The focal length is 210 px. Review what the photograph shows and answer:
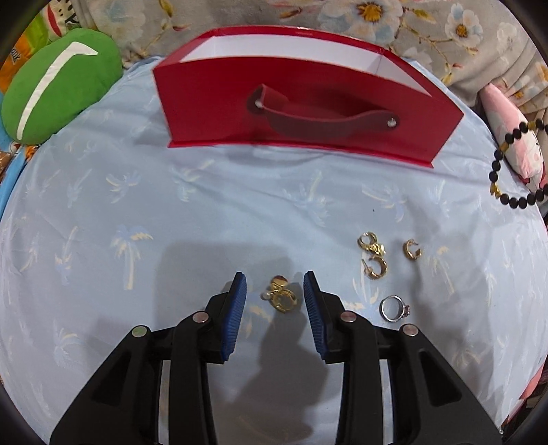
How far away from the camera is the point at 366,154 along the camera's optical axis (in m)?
0.205

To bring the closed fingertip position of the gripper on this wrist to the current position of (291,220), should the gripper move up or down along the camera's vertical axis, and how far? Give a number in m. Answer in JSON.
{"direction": "up", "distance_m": 0.036}

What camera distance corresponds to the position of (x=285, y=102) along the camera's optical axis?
15.6 centimetres

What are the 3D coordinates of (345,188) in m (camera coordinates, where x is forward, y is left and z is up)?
(0.179, -0.063, 0.030)

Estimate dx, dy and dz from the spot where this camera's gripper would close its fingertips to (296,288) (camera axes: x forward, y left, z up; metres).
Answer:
(0.003, -0.015, -0.008)

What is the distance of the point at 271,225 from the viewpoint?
0.156 m

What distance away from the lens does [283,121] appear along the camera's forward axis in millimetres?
147

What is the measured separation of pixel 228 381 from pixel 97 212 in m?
0.185

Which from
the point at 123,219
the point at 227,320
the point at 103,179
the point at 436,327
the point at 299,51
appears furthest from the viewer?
the point at 299,51

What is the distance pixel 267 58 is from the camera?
126mm

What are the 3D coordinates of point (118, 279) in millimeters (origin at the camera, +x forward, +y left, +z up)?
(124, 118, -44)

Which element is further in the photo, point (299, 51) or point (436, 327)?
point (299, 51)

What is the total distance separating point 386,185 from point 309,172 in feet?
0.264

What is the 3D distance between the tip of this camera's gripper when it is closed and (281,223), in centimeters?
4.3

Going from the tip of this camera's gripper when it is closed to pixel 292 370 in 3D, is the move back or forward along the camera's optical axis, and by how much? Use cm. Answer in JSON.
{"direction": "back", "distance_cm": 2.5}

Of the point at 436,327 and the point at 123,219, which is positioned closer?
the point at 436,327

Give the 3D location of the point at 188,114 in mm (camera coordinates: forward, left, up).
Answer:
(169, 80, 101)

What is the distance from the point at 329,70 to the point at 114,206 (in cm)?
22.3

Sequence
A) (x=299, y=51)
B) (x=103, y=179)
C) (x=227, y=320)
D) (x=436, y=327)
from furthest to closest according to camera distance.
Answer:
1. (x=299, y=51)
2. (x=103, y=179)
3. (x=436, y=327)
4. (x=227, y=320)

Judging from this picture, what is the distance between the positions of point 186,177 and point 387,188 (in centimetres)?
18.9

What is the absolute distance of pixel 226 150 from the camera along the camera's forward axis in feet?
0.636

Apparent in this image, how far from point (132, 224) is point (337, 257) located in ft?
0.545

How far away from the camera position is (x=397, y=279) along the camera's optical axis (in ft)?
0.456

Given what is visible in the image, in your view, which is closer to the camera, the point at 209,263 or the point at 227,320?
the point at 227,320

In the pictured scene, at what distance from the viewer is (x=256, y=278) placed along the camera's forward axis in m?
0.135

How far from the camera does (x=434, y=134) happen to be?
17.5 cm

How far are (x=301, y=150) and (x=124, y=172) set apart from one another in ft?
0.609
